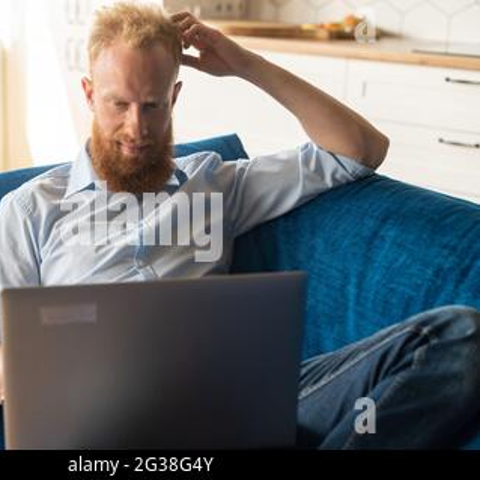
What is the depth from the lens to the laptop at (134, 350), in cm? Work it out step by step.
Edge pixels: (3, 363), (300, 359)
Actual size across the view ≈ 38.3 cm
Size in pixels = √((300 − 3)² + (363 − 359)²) = 297 px
Focal length ≈ 980 px
Depth = focal length × actual size ÷ size in pixels = 980 × 38.3 ÷ 297 = 126.4 cm
